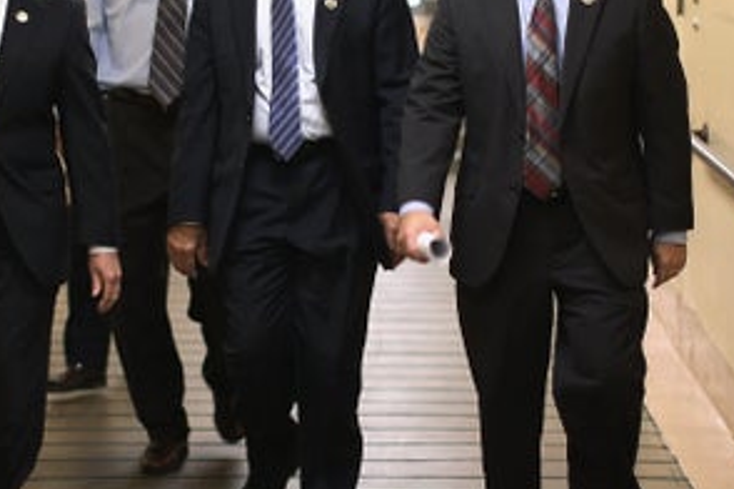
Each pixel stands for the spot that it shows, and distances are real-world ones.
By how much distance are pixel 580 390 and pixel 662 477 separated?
135 centimetres

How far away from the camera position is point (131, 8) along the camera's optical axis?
18.2ft

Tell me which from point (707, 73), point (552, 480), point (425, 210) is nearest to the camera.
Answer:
point (425, 210)

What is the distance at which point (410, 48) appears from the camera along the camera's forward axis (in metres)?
4.59

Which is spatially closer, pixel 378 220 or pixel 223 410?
pixel 378 220

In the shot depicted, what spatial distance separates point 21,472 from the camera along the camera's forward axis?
14.8 feet

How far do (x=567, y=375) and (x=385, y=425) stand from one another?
1900mm

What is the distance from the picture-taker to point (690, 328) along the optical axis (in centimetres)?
671

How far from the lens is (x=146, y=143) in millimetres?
5490

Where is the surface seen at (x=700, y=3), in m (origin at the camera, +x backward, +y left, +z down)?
(-6.75, -1.04, -0.75)

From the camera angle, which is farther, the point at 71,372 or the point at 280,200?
the point at 71,372

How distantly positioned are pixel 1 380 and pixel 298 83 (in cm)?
90

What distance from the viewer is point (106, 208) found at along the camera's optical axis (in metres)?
4.59

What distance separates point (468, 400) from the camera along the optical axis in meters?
6.41

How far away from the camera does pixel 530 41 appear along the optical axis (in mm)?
4204

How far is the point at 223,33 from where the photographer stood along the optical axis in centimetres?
460

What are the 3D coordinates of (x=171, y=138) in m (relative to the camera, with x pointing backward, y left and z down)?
(-5.47, 0.50, -0.27)

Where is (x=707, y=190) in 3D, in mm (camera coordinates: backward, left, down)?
(-6520, -1034, -161)

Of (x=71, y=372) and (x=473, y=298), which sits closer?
(x=473, y=298)

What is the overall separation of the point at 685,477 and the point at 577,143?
158cm

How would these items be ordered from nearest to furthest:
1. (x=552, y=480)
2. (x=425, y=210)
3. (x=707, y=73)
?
1. (x=425, y=210)
2. (x=552, y=480)
3. (x=707, y=73)

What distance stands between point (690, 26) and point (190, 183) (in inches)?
111

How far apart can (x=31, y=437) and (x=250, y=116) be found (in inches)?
33.1
